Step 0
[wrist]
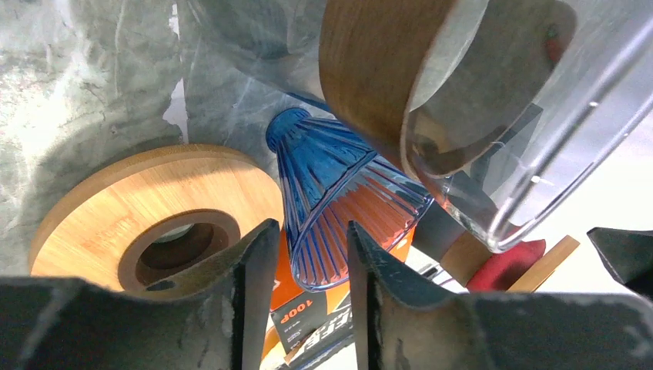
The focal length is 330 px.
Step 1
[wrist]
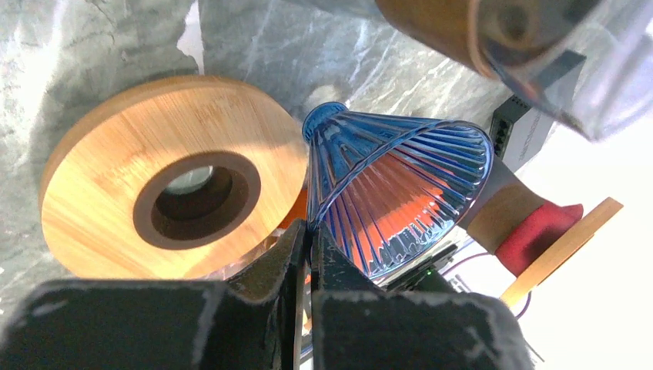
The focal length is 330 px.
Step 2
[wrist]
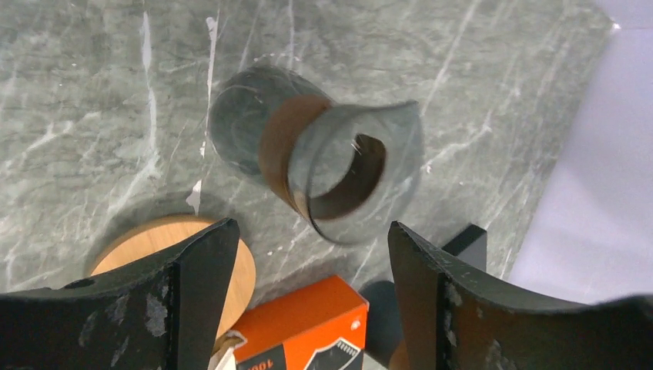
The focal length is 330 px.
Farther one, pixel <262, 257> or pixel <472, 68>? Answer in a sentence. My answer is pixel <472, 68>.
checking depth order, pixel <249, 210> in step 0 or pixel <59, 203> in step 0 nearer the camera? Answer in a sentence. Pixel <59, 203> in step 0 is closer.
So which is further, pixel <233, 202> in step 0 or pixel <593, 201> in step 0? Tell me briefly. Pixel <593, 201> in step 0.
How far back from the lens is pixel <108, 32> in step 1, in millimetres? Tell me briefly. Close to 117 mm.
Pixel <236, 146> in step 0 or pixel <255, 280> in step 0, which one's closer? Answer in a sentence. Pixel <255, 280> in step 0 sits closer.
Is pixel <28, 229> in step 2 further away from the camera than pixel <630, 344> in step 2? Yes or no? yes
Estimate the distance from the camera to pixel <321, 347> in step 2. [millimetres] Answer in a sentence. It's roughly 307 mm from the lens.
